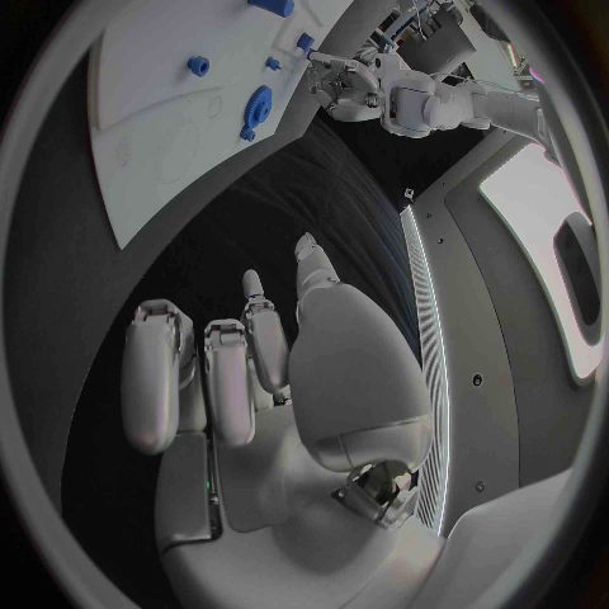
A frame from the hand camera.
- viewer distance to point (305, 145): 125.8 centimeters
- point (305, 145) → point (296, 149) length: 20.8 centimeters
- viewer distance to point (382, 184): 261.0 centimeters
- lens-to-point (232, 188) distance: 64.6 centimeters
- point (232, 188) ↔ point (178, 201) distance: 54.7 centimeters
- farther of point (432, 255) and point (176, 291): point (432, 255)
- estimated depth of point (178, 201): 19.4 centimeters
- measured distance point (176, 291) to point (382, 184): 334.9 centimeters
